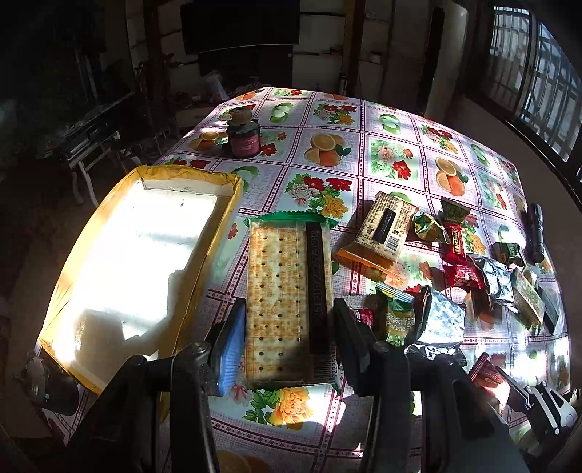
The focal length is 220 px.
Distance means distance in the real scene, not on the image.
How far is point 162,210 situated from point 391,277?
0.32 m

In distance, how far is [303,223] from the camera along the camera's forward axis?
13.4 cm

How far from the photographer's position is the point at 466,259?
0.25m

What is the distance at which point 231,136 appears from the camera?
13.46 inches

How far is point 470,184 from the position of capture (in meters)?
0.32

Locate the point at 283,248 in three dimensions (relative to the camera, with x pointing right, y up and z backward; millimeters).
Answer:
(-4, -2, -126)

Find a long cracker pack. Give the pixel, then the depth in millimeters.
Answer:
(284, 277), 119 millimeters

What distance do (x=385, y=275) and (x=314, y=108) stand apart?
40.3 cm

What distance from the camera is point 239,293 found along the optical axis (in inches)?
8.68

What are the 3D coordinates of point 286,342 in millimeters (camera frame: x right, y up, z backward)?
(-2, -48, -104)

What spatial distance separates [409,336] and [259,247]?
0.16 metres

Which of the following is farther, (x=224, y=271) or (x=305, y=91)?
(x=305, y=91)

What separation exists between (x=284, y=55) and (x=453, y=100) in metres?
1.70

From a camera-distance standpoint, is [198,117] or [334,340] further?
[198,117]

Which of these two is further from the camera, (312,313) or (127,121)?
(127,121)

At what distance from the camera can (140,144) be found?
120.2 cm

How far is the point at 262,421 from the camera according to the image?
5.71 inches

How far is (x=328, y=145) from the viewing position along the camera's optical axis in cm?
38.5
